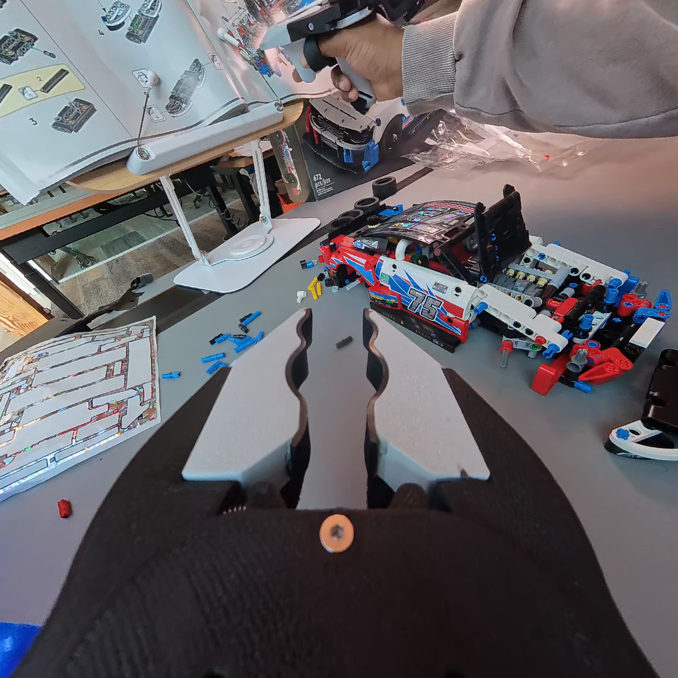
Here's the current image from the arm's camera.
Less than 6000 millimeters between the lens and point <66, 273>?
yes
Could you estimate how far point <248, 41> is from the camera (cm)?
36.3 centimeters or so.
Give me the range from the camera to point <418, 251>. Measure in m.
Maybe 0.274 meters.
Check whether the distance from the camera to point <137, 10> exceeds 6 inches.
yes
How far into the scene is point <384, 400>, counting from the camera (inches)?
Roughly 3.2 inches.
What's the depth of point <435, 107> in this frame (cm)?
Roughly 36.2 centimeters from the viewpoint.
